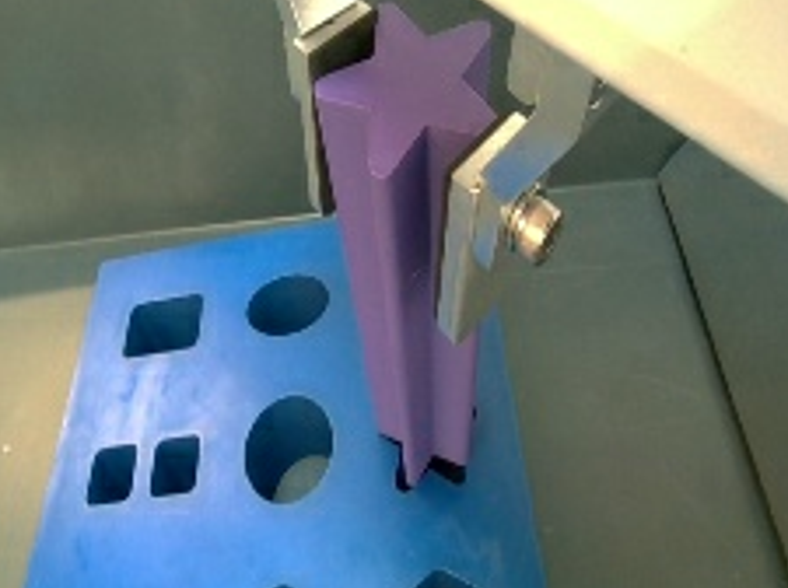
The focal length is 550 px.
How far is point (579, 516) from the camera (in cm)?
28.1
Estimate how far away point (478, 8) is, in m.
0.32
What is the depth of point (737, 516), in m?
0.27
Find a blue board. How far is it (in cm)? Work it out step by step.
Position in the image: (229, 530)
Opposite edges: (47, 507), (530, 507)
Size in the image = 530 - 47 = 483 px
Physical size ≈ 22.7 cm
Distance = focal length * physical size / size in the image = 550 * 22.7 / 483 = 25.8 cm
